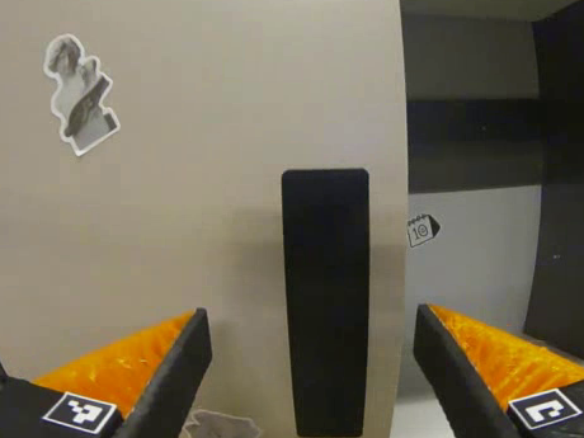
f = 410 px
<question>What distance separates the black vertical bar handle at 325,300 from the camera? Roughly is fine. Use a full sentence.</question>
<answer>The camera is separated from the black vertical bar handle at 325,300 by 17 centimeters.</answer>
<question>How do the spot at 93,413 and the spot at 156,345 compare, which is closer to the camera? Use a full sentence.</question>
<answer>Of the spot at 93,413 and the spot at 156,345, nearest the camera position is the spot at 93,413.</answer>
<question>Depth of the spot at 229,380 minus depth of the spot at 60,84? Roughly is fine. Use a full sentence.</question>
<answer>Depth-wise, the spot at 229,380 exceeds the spot at 60,84 by 4 centimeters.</answer>
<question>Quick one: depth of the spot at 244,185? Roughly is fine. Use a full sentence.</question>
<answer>The photo places the spot at 244,185 at a depth of 18 centimeters.</answer>
